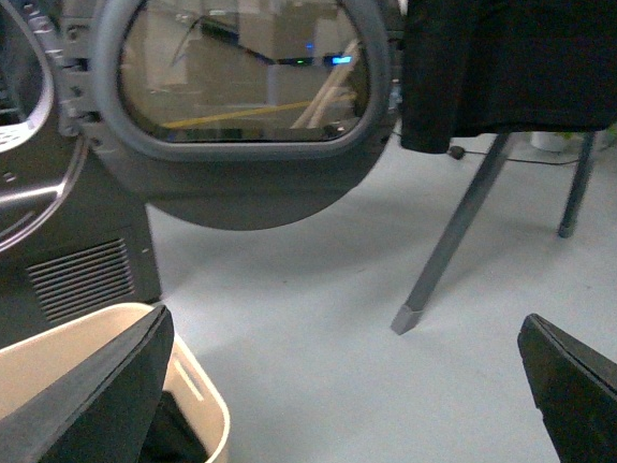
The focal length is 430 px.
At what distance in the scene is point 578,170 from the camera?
119.8 centimetres

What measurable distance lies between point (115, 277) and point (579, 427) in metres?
0.83

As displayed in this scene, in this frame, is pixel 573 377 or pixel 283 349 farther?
pixel 283 349

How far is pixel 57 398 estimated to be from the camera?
0.07 metres

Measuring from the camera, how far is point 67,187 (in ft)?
2.25

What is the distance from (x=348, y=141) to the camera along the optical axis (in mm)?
667

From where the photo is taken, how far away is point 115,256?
787 millimetres

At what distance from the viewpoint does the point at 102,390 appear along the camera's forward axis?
0.07 metres

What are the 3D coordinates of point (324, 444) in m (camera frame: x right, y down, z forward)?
(0.025, 0.326, 0.646)

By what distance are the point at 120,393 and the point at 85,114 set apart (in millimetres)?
628

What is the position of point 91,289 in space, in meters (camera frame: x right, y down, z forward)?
(-0.404, 0.108, 0.786)

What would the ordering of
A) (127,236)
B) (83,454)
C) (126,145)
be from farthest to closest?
(127,236)
(126,145)
(83,454)

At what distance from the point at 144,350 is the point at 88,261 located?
77.3 cm

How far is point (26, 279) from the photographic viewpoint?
0.71 meters

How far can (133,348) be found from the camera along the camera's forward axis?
8.1cm

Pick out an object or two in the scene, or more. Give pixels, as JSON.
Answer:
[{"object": "hamper", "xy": [201, 393]}]

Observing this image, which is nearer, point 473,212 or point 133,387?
point 133,387

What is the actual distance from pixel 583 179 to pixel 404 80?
0.85 meters
